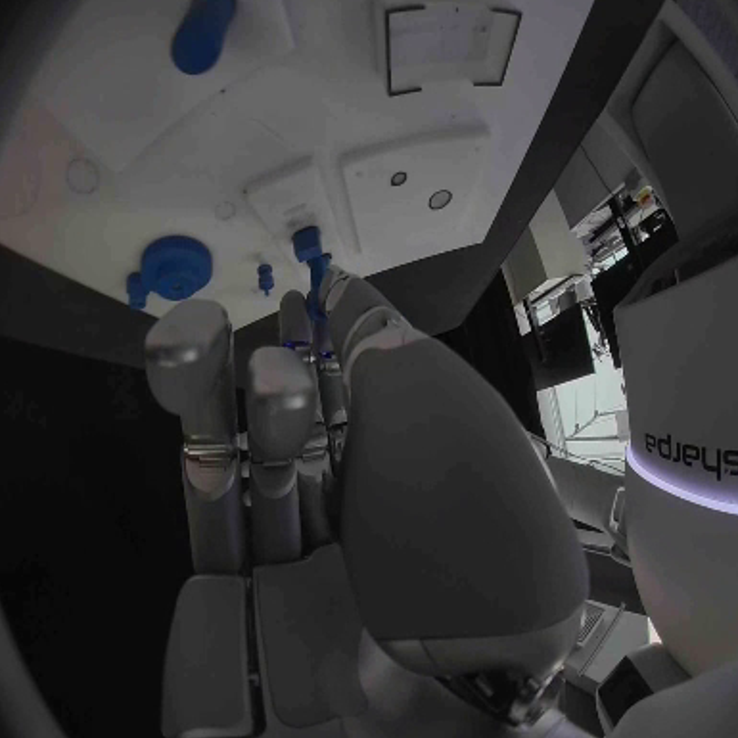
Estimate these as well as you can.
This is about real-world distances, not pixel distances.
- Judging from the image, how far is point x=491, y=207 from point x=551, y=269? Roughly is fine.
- It comes to 138 cm.
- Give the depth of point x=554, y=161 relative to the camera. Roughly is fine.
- That's 19 cm.
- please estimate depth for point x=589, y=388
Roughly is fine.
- Depth: 290 cm.
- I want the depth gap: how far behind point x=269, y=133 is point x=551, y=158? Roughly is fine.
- Point x=551, y=158 sits 6 cm further back.
